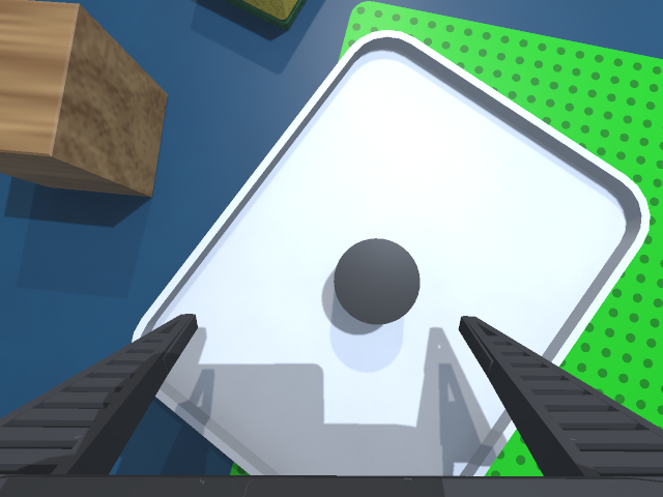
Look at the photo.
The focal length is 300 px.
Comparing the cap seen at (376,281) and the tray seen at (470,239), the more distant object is the tray.
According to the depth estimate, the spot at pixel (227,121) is 0.17 m from the camera.
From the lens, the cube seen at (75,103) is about 0.12 m away.
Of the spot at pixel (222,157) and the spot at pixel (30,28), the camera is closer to the spot at pixel (30,28).
